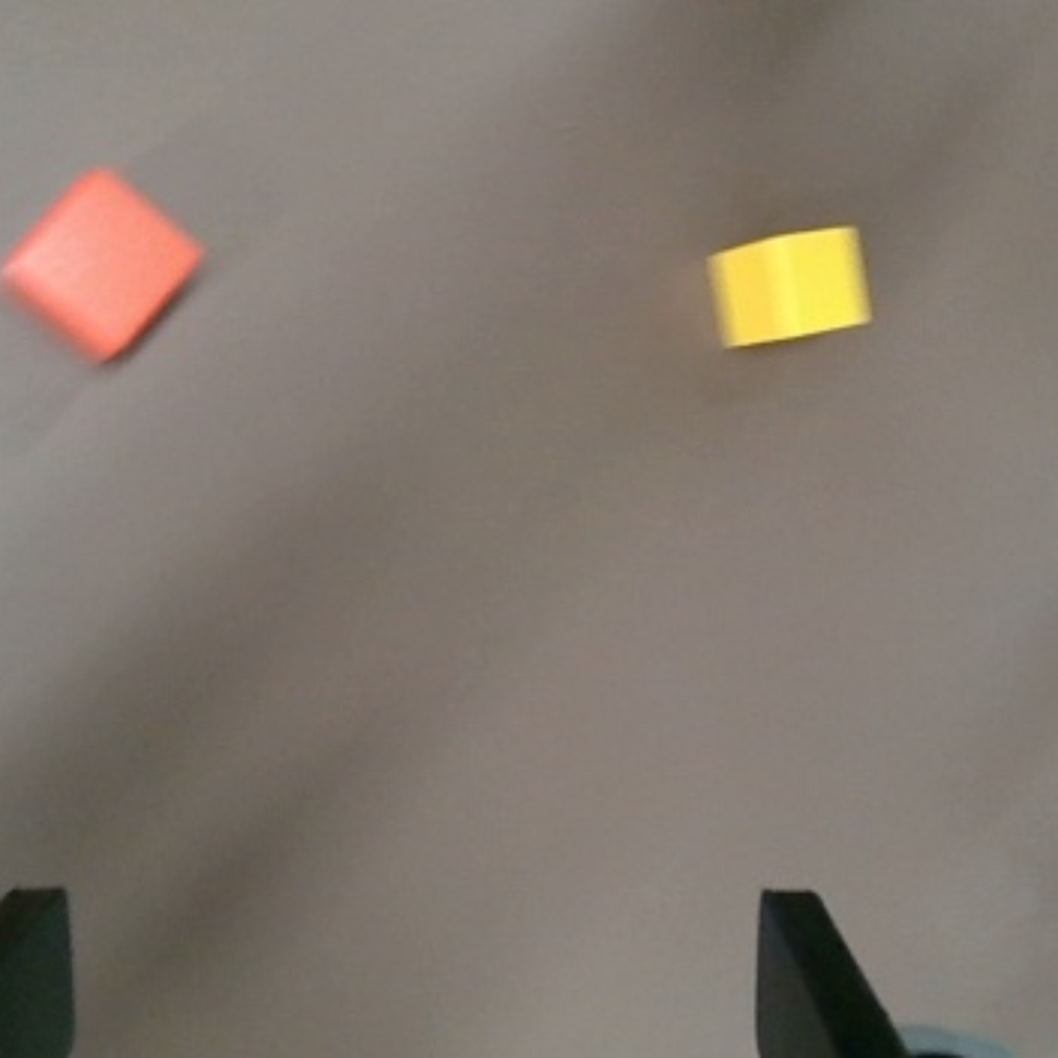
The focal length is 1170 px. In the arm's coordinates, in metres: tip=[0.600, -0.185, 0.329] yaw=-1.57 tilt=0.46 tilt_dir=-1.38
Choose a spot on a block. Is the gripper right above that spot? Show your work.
Block: pixel (100, 266)
Where the gripper would land: (104, 630)
Offset right in the picture ≈ -0.005 m
Offset up in the picture ≈ 0.141 m
Picture right, in the arm's axes = (cos(yaw), sin(yaw)) = (cos(-1.57), sin(-1.57)) = (0.001, -1.000)
Picture up, in the arm's axes = (-sin(yaw), cos(yaw)) = (1.000, 0.001)
Move = offset right × picture right + offset up × picture up = -0.005 × (0.001, -1.000) + 0.141 × (1.000, 0.001) = (0.141, 0.005) m
Goal = tip + move = (0.600, -0.185) + (0.141, 0.005) = (0.741, -0.180) m
Distance to move = √(0.141² + 0.005²) = 0.141 m
Lined up (within 0.02 m)? 0.141 ≥ 0.02, so no
